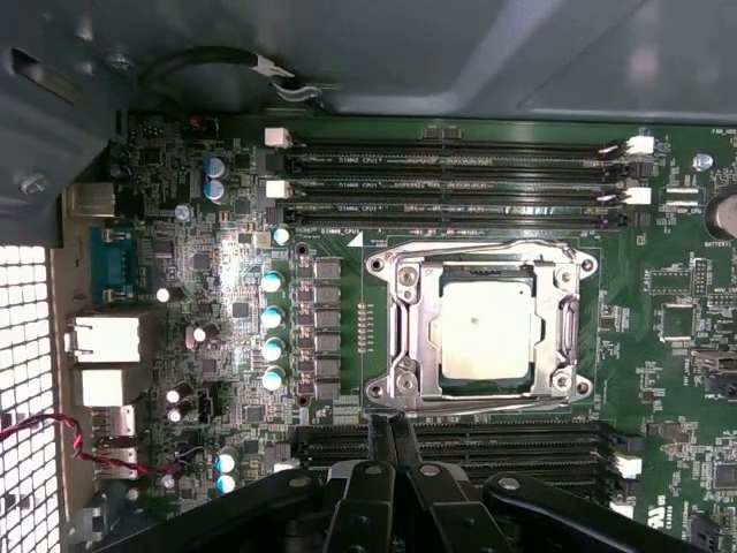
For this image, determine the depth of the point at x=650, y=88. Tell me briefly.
Estimated at 6.6 in.

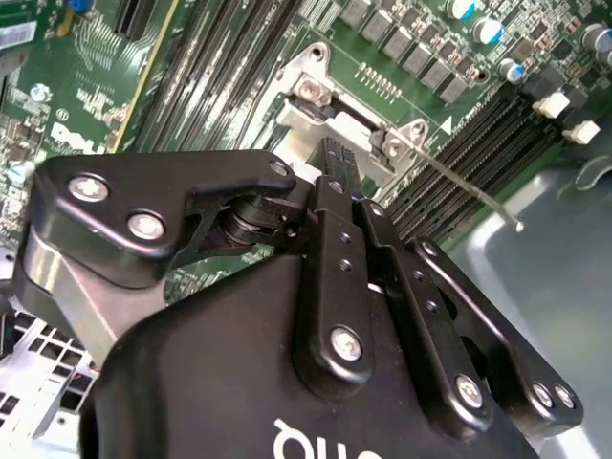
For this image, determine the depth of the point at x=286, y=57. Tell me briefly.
Estimated at 6.2 in.

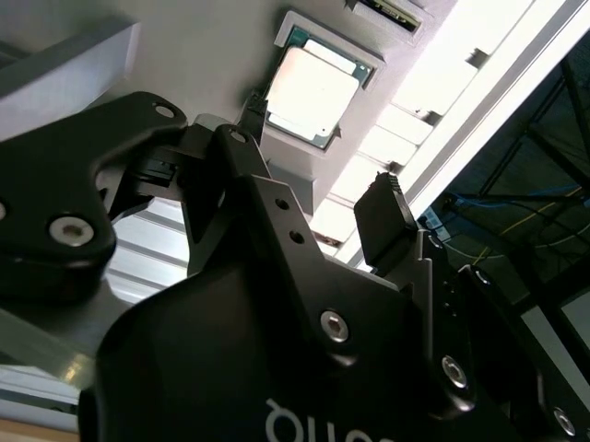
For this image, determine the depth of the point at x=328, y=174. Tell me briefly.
Estimated at 9.7 in.

